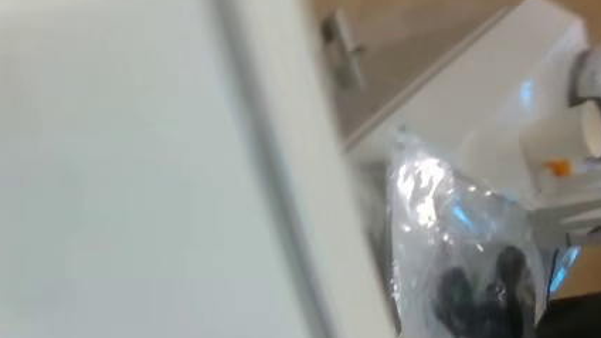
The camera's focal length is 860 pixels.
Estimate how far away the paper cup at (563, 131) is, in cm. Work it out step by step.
Real size ≈ 5.3 cm
Opposite edges: (561, 111), (566, 157)
Size in pixels = √((566 − 561)² + (157 − 111)²) = 46 px
Distance = focal length × real size ÷ size in pixels = 860 × 5.3 ÷ 46 = 99.1 cm
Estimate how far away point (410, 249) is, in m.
0.75
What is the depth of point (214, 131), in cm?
38.7
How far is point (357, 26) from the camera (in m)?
1.83
